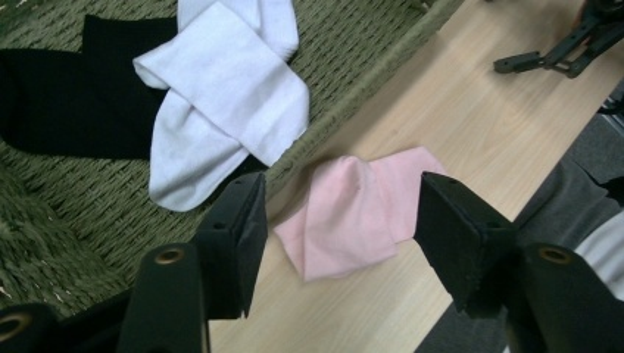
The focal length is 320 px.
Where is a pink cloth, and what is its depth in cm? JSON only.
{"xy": [339, 236], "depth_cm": 26.2}
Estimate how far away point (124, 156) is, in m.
0.257
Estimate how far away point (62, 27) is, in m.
0.264
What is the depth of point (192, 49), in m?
0.252
